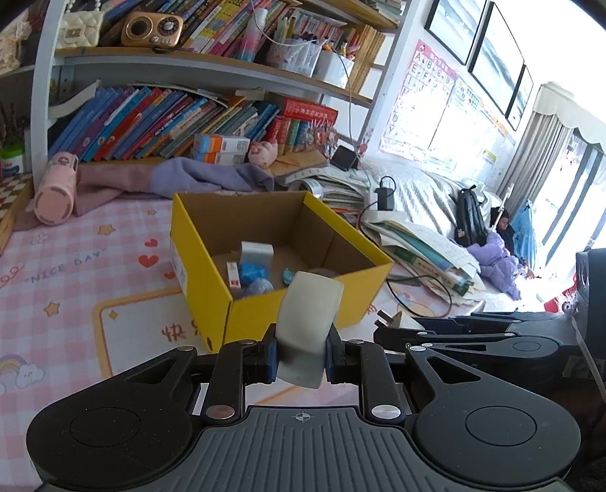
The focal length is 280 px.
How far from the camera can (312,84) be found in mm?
666

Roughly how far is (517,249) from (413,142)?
1710 mm

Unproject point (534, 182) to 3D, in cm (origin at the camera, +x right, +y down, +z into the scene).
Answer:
(285.4, -98.5, 254.6)

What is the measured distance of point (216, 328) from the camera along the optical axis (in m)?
0.269

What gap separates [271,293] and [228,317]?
4.5cm

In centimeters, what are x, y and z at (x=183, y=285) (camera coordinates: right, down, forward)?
(-16.3, 3.3, 35.8)

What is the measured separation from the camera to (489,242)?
1644mm

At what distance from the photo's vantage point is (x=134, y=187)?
1.641 ft

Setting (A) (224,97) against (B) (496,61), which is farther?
(B) (496,61)

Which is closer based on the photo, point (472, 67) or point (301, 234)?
point (301, 234)

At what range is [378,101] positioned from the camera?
788mm

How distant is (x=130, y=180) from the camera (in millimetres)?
493

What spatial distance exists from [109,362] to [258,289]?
0.215 m

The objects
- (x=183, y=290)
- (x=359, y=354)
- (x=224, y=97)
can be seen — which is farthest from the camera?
(x=224, y=97)

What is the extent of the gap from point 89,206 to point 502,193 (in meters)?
3.753

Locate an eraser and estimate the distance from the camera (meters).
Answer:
(306, 329), 0.114 meters

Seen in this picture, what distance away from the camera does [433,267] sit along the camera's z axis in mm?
582

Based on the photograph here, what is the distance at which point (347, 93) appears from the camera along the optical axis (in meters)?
0.754
